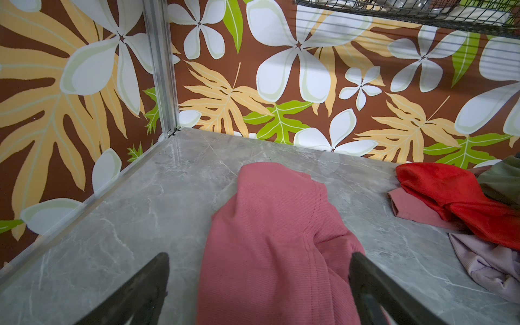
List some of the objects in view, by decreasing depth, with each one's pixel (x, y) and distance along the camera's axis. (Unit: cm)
1. pink cloth: [405, 205]; 32.9 cm
2. red cloth: [278, 252]; 20.4 cm

